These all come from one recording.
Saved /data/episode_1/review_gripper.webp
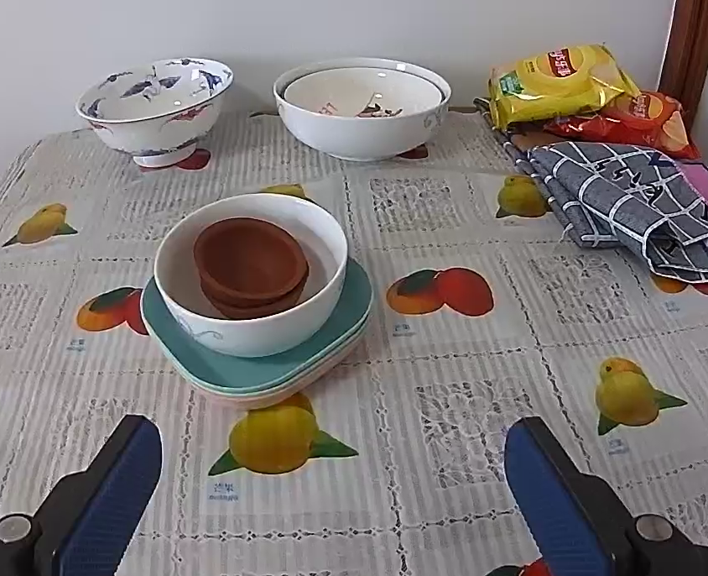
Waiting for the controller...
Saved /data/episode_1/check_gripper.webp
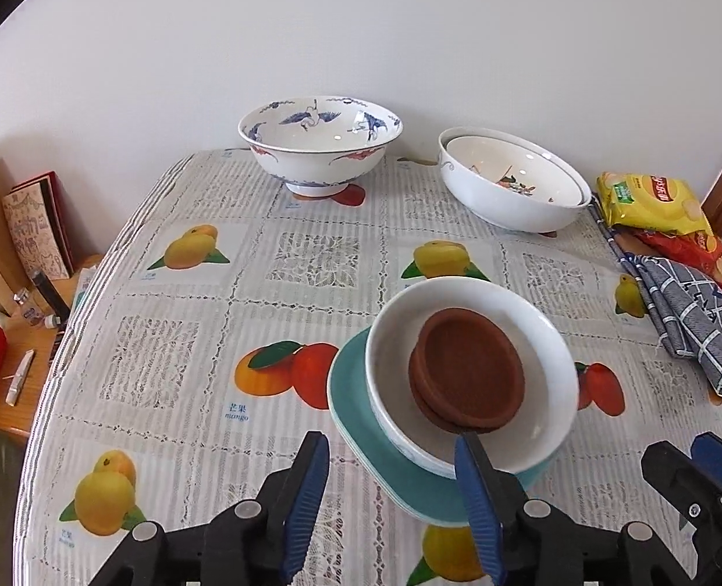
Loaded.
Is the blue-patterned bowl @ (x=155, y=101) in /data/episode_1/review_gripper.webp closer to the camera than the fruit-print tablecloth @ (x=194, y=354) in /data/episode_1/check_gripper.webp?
No.
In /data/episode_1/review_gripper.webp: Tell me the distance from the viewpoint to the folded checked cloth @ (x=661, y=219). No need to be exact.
About 14 in.
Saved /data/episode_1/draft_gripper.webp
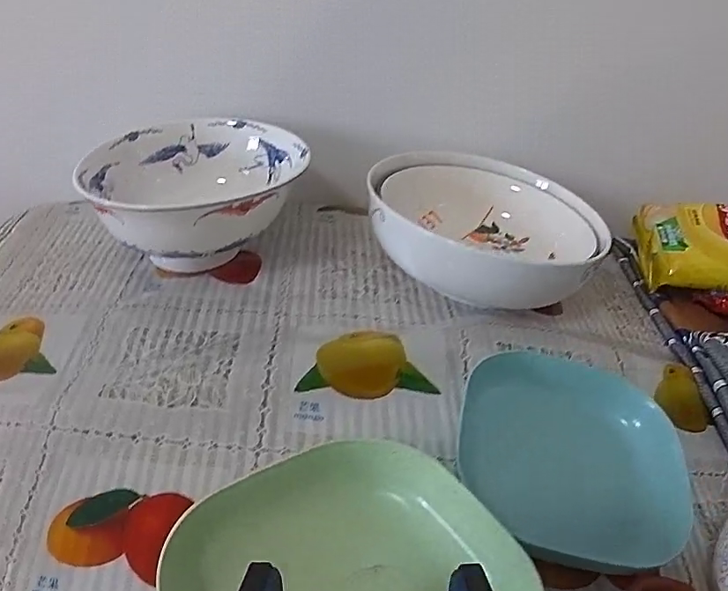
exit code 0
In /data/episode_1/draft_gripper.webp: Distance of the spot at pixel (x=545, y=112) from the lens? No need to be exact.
About 20 in.
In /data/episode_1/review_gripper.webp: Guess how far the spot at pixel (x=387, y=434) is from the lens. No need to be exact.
About 12 in.
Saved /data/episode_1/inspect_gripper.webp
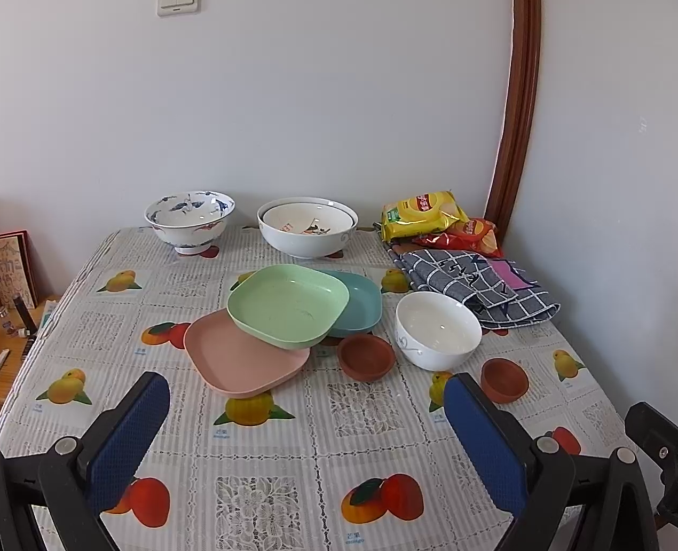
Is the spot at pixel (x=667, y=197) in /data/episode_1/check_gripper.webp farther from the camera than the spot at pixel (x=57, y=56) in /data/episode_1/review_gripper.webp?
No.
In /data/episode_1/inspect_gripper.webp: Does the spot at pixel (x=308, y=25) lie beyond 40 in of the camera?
No.
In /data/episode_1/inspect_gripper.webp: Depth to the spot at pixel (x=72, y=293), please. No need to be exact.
About 17 in.
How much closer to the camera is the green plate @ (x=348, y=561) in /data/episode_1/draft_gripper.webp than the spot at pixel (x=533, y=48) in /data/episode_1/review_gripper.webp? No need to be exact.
17 in.
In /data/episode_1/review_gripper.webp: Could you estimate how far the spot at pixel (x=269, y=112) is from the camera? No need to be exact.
About 25 in.
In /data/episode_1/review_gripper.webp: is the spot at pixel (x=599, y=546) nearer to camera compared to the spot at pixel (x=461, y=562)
Yes.
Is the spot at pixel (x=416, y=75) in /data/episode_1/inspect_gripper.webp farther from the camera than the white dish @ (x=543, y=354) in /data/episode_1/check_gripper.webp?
Yes.
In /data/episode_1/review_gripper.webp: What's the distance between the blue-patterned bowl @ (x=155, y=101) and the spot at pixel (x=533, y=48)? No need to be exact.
About 20 in.
